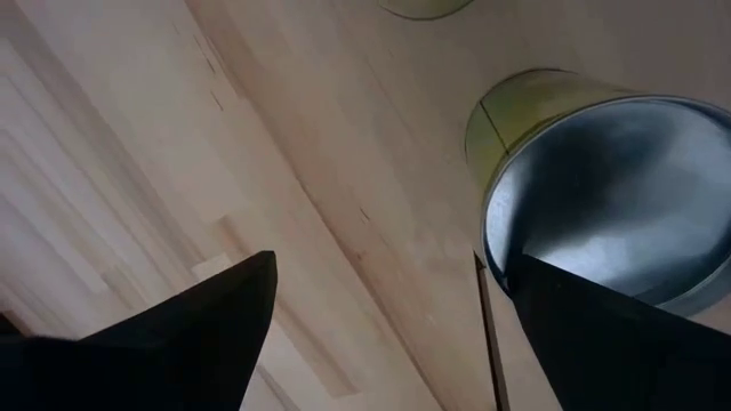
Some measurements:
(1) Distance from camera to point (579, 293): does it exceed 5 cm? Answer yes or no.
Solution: yes
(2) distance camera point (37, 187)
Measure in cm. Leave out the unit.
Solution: 31.5
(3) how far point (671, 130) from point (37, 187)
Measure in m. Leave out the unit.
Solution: 0.425
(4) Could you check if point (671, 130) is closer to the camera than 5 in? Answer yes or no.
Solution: yes
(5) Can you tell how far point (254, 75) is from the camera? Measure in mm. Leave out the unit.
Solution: 242
